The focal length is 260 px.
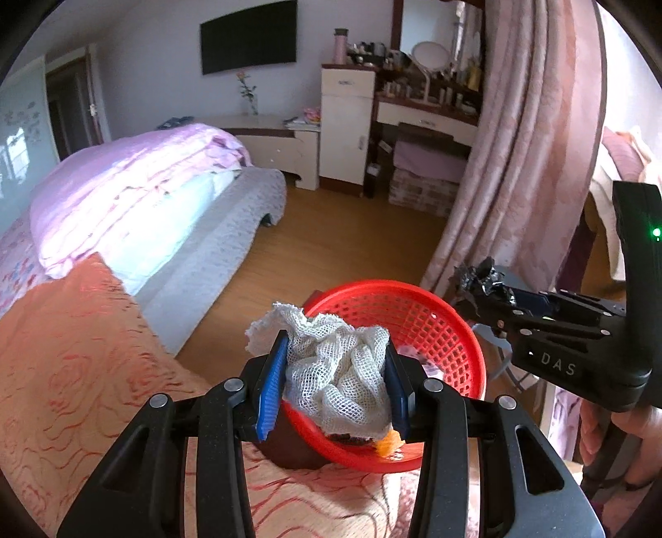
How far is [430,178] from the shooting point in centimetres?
130.2

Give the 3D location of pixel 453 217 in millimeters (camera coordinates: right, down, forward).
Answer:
(386, -184, 728)

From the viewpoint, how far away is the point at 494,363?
0.772 m

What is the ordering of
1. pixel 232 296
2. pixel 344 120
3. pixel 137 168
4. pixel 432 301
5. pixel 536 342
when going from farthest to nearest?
pixel 344 120 → pixel 232 296 → pixel 137 168 → pixel 432 301 → pixel 536 342

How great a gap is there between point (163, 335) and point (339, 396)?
31.43 inches

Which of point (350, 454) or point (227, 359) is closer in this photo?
point (350, 454)

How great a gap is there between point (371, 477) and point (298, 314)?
0.179m

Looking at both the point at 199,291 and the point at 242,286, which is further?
the point at 242,286

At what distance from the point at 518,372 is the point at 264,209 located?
49.67 inches

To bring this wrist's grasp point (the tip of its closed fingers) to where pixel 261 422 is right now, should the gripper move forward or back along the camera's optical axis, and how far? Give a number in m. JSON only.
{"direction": "back", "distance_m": 0.066}

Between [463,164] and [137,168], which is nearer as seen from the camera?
[137,168]

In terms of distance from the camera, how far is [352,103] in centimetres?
109.5

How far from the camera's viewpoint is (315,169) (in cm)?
145.4

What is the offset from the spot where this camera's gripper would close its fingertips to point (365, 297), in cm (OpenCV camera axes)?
(4.1, -0.9, 16.8)

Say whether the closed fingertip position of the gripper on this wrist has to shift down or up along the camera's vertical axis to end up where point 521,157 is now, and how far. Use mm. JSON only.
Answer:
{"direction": "up", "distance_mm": 333}

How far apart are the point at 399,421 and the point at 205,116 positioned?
2.606 meters

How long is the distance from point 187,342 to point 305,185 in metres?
1.165

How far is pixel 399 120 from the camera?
107.3cm

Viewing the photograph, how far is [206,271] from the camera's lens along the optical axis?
0.818m

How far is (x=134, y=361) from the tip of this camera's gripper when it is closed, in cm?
17.0

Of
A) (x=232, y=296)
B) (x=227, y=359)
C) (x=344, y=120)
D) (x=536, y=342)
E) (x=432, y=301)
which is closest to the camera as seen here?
(x=536, y=342)

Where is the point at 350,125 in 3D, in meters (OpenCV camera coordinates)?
(0.100, -0.802, 1.192)

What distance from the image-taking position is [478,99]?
1020 mm

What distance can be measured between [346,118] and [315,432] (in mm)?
1382

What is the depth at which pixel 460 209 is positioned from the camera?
27.26 inches

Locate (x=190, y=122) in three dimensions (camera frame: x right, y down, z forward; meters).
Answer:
(-1.243, -1.350, 1.702)

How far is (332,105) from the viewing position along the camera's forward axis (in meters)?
1.134
